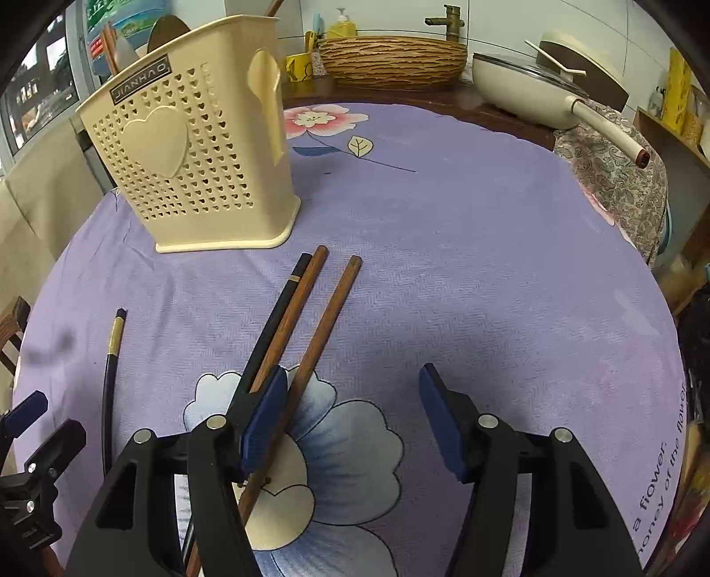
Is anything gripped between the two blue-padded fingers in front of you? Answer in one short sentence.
No, nothing is gripped between the two blue-padded fingers.
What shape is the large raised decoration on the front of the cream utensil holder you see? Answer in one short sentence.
It is shaped like a heart.
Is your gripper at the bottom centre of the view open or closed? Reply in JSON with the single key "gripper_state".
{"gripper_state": "open"}
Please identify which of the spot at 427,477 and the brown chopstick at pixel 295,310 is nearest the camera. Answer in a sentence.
Comparing the spot at 427,477 and the brown chopstick at pixel 295,310, the smaller distance from the camera belongs to the spot at 427,477.
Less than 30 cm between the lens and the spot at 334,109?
No
